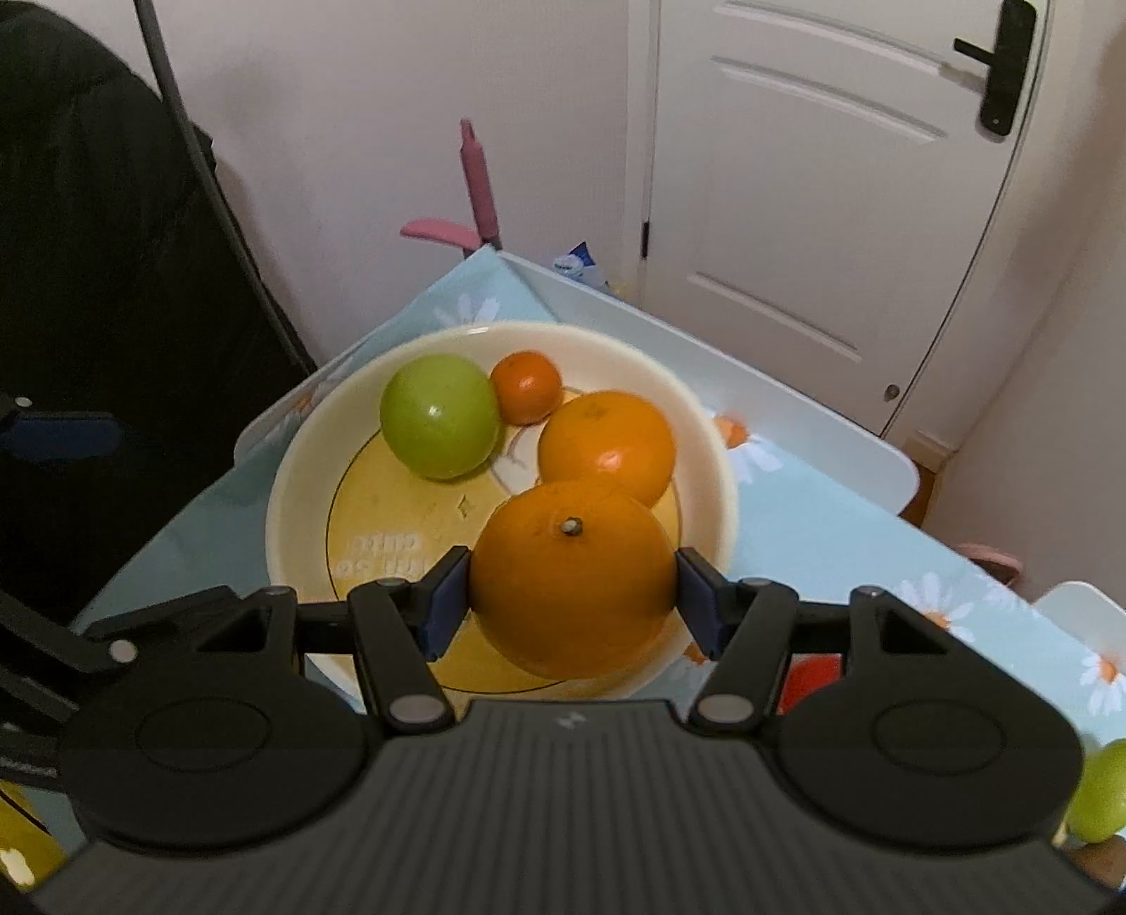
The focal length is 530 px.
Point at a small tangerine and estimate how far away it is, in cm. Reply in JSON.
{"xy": [526, 388], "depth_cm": 25.1}
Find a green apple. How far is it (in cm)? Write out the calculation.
Location: (440, 416)
Edges: (411, 360), (469, 475)
Size in the image = sqrt((469 - 411)^2 + (475 - 360)^2) = 129 px
Actual size: about 5.8 cm
Depth = focal length * actual size / size in the image = 530 * 5.8 / 129 = 23.8 cm
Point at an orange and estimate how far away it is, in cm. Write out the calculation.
Location: (607, 447)
Edges: (544, 427), (675, 458)
Size in the image = sqrt((675 - 544)^2 + (458 - 427)^2) = 135 px
Actual size: about 5.6 cm
Depth = focal length * actual size / size in the image = 530 * 5.6 / 135 = 22.0 cm
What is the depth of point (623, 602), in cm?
11.8
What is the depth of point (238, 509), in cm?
23.4
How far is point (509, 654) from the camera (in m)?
0.127
